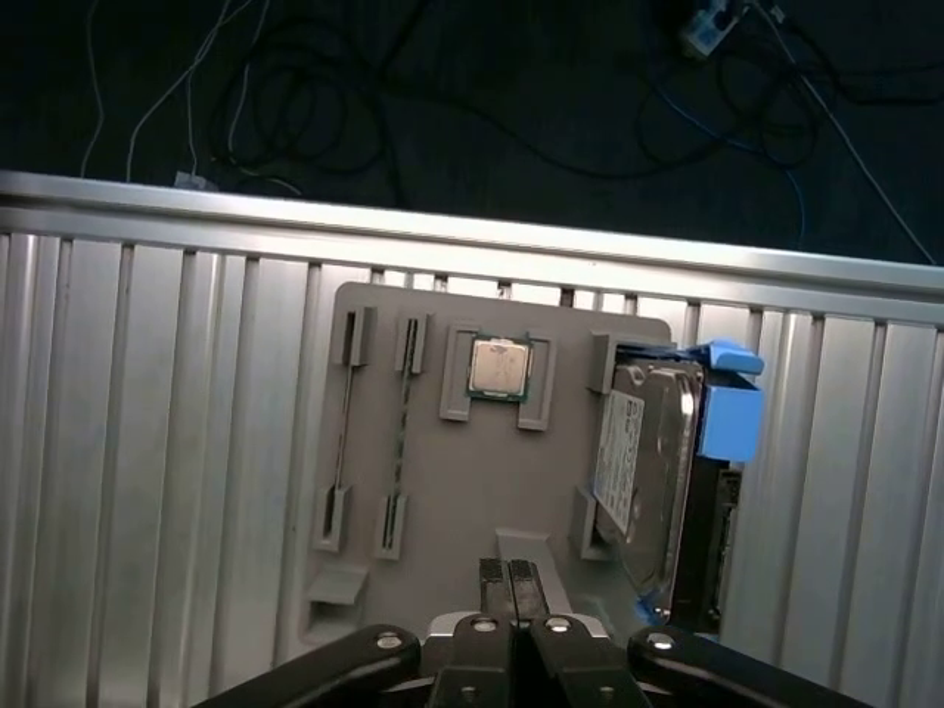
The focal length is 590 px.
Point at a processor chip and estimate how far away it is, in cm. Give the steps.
Pixel: (499, 366)
Opposite edges: (495, 399), (503, 339)
Size in the image = √((503 − 495)² + (399 − 339)²) = 61 px
True size ≈ 3.6 cm
Distance from the camera = focal length × true size / size in the image = 590 × 3.6 / 61 = 34.8 cm
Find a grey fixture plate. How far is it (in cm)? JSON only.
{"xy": [441, 486], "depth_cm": 35.9}
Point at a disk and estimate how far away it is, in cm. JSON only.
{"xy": [649, 457], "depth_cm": 24.5}
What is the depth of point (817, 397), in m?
0.364
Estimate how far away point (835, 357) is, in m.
0.364
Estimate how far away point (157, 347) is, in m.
0.364
